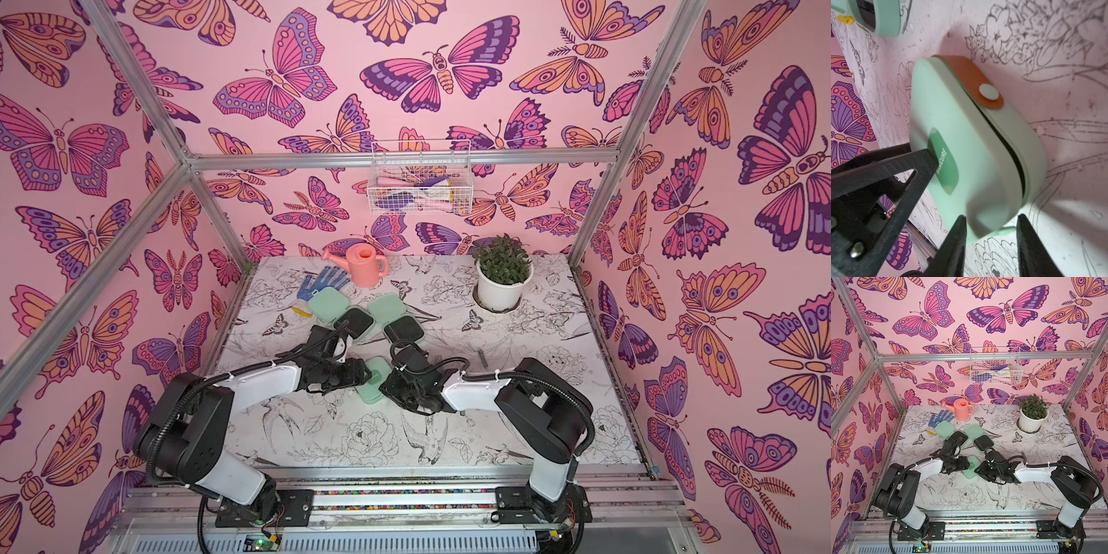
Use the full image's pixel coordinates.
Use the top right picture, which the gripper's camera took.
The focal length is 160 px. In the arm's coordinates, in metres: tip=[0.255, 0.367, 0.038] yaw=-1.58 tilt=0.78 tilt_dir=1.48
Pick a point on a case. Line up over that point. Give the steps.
Case: pixel (969, 134)
Spot straight below the gripper: (992, 223)
Error right in the image: about -0.013 m
Error up in the image: about 0.053 m
Image right, in the arm's axes = (cos(yaw), sin(yaw)) = (cos(-1.58), sin(-1.58)) = (-0.009, -1.000)
Image up, in the arm's axes = (-sin(yaw), cos(yaw)) = (1.000, -0.009)
Move = error right * image right + error up * image up = -0.013 * (-0.009, -1.000) + 0.053 * (1.000, -0.009) = (0.053, 0.013) m
Target = tip + move = (0.255, 0.367) + (0.053, 0.013) = (0.308, 0.380) m
Length of the move = sqrt(0.053^2 + 0.013^2) = 0.055 m
Already lined up (within 0.02 m)? 0.055 >= 0.02, so no
